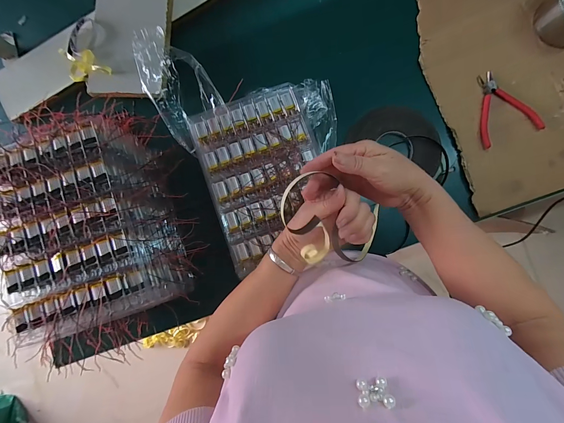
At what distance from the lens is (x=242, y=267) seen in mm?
514

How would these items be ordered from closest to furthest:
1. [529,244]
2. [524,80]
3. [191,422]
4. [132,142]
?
1. [191,422]
2. [132,142]
3. [524,80]
4. [529,244]

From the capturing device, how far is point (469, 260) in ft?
1.060

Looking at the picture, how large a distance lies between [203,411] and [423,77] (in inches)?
27.93

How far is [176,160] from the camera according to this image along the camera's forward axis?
64.8cm

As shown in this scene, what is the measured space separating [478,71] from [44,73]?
3.445 ft

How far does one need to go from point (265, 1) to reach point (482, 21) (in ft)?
1.574

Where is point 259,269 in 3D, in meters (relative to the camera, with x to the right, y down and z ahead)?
(-0.030, 0.079, 0.379)

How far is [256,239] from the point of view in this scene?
0.511 metres

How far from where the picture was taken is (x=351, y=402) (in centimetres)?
18.9

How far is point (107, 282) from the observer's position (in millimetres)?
425

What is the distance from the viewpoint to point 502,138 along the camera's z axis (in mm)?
576

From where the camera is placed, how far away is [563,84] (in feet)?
1.912

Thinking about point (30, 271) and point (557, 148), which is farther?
point (557, 148)

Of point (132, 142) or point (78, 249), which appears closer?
point (78, 249)

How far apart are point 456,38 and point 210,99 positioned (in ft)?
1.793

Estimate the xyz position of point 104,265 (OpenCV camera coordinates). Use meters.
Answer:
(-0.273, 0.083, 0.429)

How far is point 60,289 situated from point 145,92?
421 mm

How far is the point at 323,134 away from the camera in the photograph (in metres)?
0.612

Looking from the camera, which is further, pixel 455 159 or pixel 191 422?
pixel 455 159

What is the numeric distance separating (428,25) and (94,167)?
0.728 metres

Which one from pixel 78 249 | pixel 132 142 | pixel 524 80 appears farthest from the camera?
pixel 524 80

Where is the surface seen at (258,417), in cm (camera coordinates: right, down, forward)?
(-1.6, 14.4, 19.4)
